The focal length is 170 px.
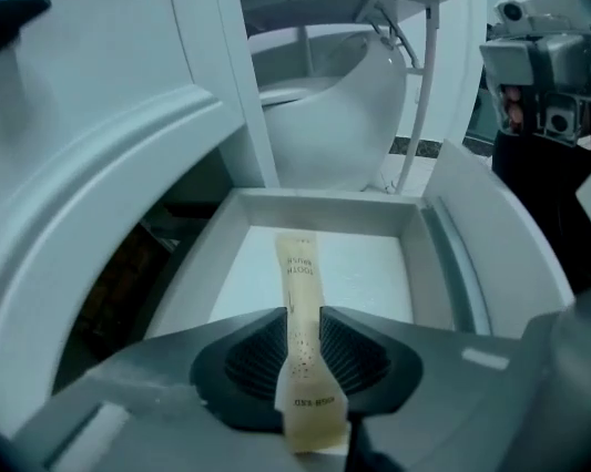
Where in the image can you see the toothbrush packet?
[296,276]

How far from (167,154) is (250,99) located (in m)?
0.115

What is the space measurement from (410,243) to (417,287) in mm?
52

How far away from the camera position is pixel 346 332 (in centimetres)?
7.7

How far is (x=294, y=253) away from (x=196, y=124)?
0.522 feet

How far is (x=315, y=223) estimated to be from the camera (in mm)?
213

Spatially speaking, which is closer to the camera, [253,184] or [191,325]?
[191,325]

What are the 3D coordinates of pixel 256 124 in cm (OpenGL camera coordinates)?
(-4.2, 12.0, -15.5)

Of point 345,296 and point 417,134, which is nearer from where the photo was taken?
point 345,296

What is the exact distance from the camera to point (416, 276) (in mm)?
156

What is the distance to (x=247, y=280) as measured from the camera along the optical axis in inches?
7.37

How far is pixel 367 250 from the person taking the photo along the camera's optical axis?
0.641 feet

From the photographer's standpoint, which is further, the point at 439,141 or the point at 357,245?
the point at 439,141

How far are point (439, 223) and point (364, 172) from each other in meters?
0.495

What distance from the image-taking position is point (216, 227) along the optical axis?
166mm

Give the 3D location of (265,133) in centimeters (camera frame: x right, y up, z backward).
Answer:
(-3.5, 12.0, -17.3)

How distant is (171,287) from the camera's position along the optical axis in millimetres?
123

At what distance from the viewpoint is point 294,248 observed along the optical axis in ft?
0.666
